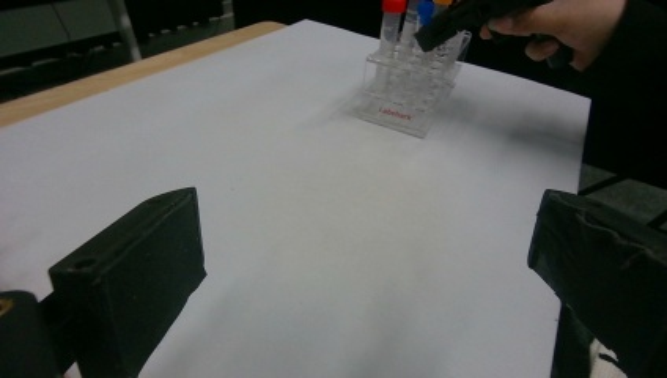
camera range to pixel 405,254 ... 25cm
farther one between pixel 106,76 and pixel 449,347 ... Pixel 106,76
pixel 493,170 camera range ... 34cm
